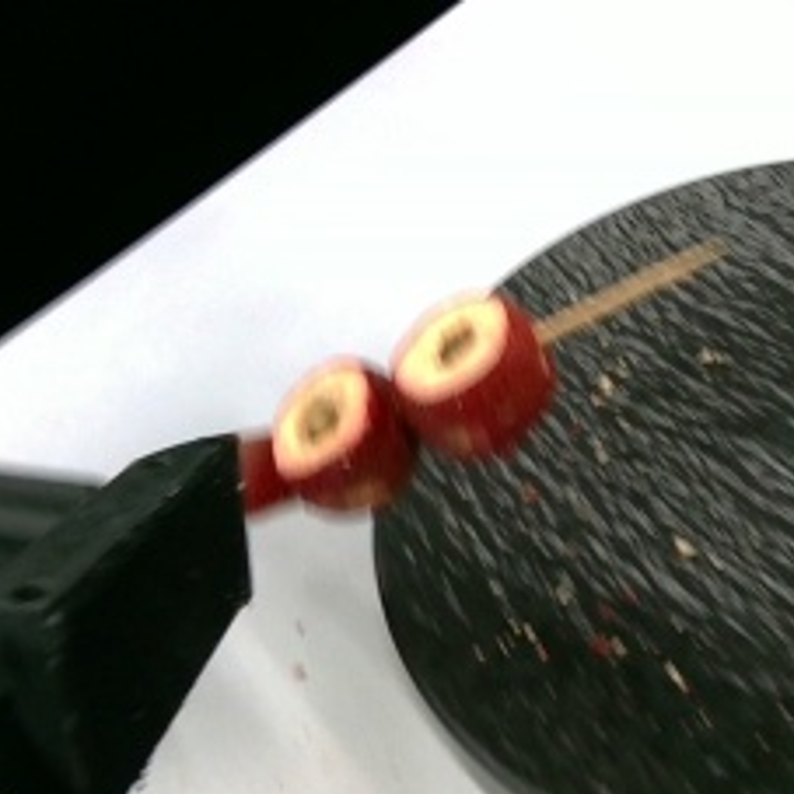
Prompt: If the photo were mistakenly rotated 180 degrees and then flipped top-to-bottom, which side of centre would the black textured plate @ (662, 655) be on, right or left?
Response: left

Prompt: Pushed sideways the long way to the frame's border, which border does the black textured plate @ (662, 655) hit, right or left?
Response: left

